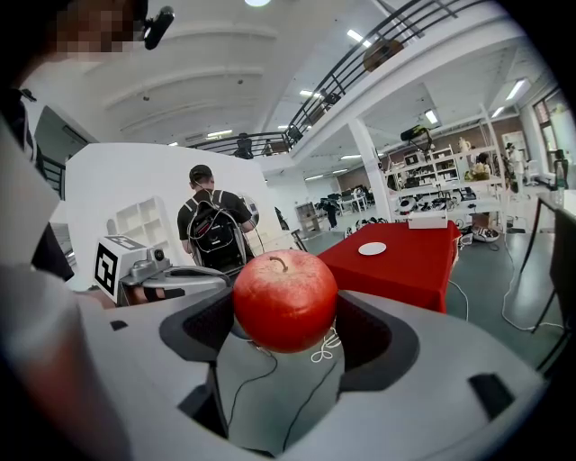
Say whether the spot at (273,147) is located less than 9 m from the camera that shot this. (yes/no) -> Yes
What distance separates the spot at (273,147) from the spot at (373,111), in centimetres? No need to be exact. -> 332 cm
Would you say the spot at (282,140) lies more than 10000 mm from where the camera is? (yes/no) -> No
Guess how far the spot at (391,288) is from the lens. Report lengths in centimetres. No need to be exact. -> 41 cm
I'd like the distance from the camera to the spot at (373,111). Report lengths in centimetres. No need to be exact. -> 220 cm
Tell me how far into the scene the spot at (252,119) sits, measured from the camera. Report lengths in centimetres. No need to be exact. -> 565 cm
